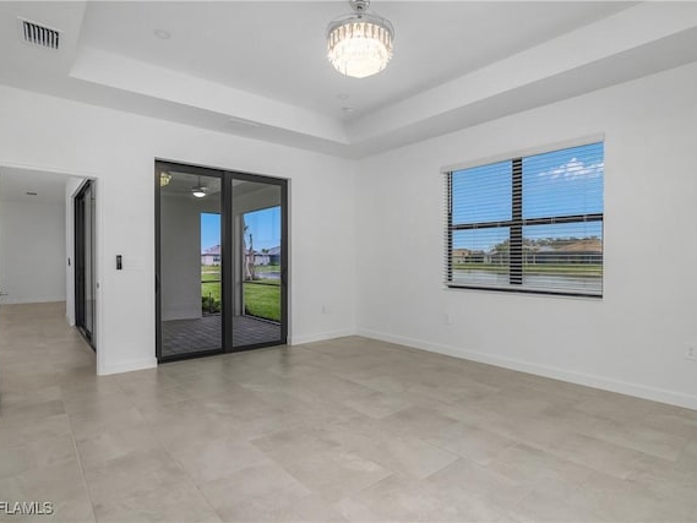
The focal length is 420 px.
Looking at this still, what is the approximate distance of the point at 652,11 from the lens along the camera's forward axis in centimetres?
296

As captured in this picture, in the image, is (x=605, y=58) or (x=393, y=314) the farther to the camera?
(x=393, y=314)

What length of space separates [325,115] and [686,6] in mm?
3782

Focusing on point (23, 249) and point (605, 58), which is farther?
point (23, 249)

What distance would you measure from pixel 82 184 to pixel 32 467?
16.4ft

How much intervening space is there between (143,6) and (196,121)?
1.75 m

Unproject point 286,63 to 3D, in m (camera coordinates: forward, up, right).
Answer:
(4.03, 1.92, -0.60)

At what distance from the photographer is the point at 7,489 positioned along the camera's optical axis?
7.44ft

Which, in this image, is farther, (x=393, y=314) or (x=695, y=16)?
(x=393, y=314)

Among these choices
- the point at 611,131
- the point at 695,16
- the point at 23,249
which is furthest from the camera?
the point at 23,249

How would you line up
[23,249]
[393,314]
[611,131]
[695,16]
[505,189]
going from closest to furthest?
[695,16] < [611,131] < [505,189] < [393,314] < [23,249]

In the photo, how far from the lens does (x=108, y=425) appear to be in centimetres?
312

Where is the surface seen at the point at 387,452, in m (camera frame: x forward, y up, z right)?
(2.65, -1.22, 0.25)

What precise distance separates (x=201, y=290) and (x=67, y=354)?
6.23 ft

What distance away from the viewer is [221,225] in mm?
5409

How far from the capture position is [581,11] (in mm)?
3131

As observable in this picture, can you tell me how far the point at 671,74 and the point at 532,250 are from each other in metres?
1.95

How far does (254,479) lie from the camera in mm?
2348

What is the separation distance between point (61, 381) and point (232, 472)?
2.84 meters

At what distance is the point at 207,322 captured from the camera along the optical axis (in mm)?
5422

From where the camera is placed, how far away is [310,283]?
243 inches

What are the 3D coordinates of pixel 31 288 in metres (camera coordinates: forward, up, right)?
(11.57, -0.73, -8.63)

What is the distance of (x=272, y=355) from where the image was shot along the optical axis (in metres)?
5.32
